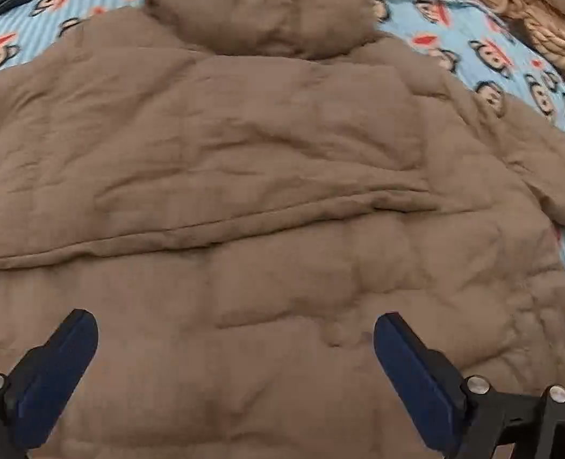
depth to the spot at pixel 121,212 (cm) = 17.0
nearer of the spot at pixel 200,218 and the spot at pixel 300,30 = spot at pixel 200,218
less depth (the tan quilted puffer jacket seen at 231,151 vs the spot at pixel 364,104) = tan quilted puffer jacket seen at 231,151
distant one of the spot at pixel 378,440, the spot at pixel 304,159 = spot at pixel 304,159
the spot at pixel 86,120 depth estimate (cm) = 18.0
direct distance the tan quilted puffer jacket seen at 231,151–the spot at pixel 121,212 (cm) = 7.6
